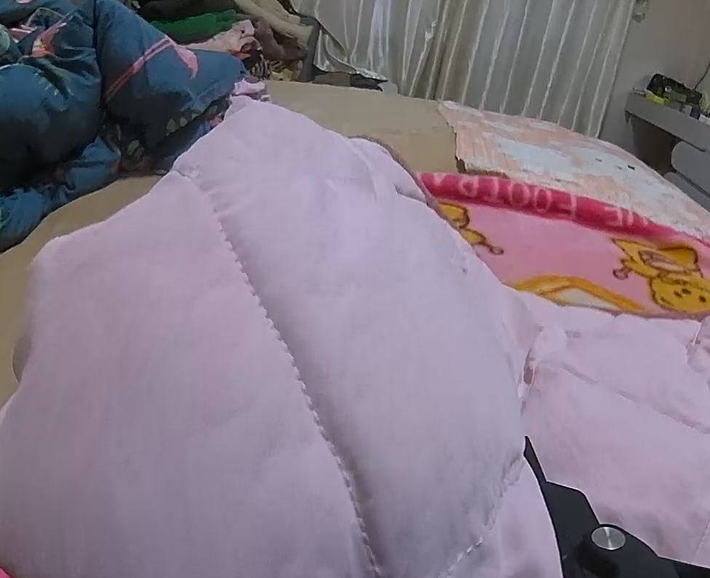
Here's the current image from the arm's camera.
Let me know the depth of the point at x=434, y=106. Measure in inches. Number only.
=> 57.5
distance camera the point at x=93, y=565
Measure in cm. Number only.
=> 4.3
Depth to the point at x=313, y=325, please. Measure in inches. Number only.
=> 2.5
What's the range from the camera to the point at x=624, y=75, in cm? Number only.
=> 232.5
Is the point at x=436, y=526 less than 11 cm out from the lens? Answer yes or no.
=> Yes
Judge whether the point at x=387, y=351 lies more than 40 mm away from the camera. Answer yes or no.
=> Yes
